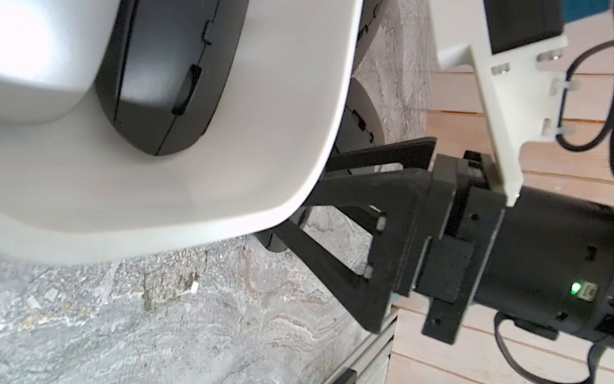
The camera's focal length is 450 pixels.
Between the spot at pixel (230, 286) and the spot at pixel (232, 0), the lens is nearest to the spot at pixel (232, 0).
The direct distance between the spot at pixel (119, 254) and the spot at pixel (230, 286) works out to 17 cm.
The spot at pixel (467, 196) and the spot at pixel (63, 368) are 17 cm apart.
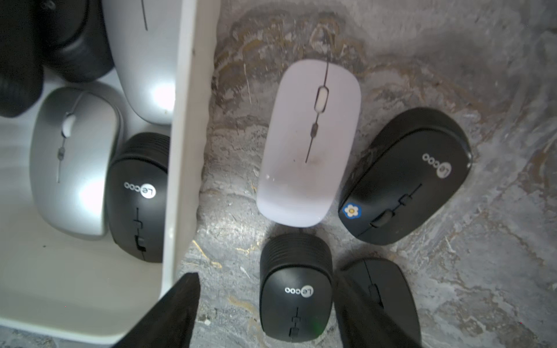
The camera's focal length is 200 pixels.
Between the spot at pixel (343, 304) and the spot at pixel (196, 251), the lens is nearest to the spot at pixel (343, 304).
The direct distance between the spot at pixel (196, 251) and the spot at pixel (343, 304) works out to 13 cm.
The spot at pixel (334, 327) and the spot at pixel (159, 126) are 23 cm apart.
